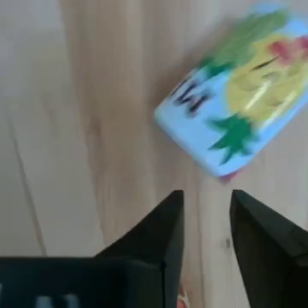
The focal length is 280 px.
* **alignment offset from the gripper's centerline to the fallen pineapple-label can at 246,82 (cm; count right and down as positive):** [2.2, -4.1]
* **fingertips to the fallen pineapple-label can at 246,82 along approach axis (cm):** 4.8
